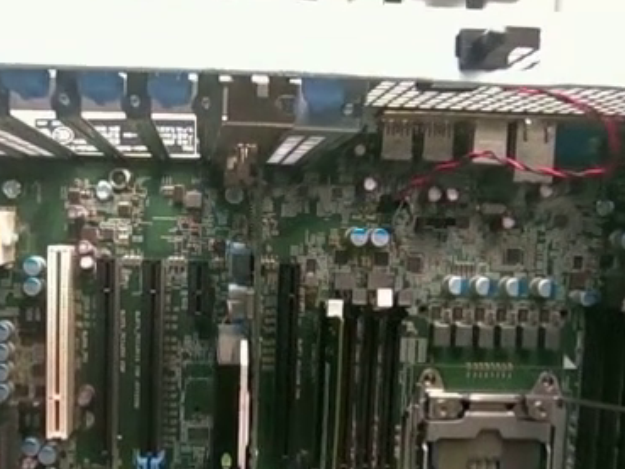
(1) How far is the point @ (483,468) away from the green motherboard @ (188,217)?
Solution: ~180 mm
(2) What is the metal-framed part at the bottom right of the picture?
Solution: A CPU socket.
(3) In this image, which is closer: the point @ (241,446) or the point @ (483,468)?
Solution: the point @ (241,446)
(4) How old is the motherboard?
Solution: Can't tell from the photo.
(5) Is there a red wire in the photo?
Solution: Yes, there is a red wire.
(6) What is the distance between the camera and the point at (461,288)?
Solution: ~313 mm
